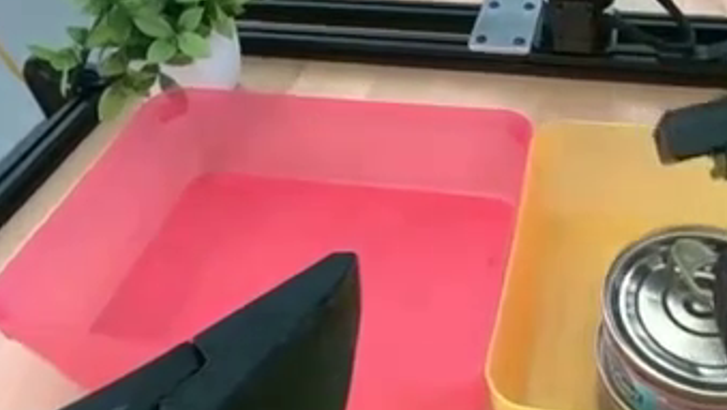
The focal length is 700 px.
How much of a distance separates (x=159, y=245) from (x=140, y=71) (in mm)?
117

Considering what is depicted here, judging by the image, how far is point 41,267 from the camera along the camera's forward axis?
40.0cm

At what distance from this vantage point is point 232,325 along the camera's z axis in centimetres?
8.3

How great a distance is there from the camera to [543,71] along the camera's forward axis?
530mm

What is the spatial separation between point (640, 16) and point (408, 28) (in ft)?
0.638

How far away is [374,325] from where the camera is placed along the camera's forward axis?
403 mm

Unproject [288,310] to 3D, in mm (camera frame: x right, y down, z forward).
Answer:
(-9, 12, 87)

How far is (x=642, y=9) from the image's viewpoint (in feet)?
1.801

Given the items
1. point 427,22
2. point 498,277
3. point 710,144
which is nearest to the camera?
point 710,144

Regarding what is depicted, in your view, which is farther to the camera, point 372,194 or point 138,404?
point 372,194

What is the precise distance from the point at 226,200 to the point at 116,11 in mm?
141

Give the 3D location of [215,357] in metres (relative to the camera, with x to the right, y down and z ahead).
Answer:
(-0.015, 0.015, 0.075)

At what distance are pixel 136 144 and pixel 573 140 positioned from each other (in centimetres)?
27.3

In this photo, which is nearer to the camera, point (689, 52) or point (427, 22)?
point (689, 52)

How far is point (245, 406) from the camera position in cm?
7.1

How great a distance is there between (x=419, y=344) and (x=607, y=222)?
136 millimetres

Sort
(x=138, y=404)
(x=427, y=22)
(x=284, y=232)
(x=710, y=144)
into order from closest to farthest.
(x=138, y=404) → (x=710, y=144) → (x=284, y=232) → (x=427, y=22)

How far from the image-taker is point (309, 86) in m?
0.573

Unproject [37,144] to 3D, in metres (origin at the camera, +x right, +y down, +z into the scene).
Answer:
(-0.237, -0.046, 0.552)

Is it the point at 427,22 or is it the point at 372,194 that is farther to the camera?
the point at 427,22

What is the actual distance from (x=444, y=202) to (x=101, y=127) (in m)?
0.289

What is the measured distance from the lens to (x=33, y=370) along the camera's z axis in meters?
0.426

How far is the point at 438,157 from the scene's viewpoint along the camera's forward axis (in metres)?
0.450
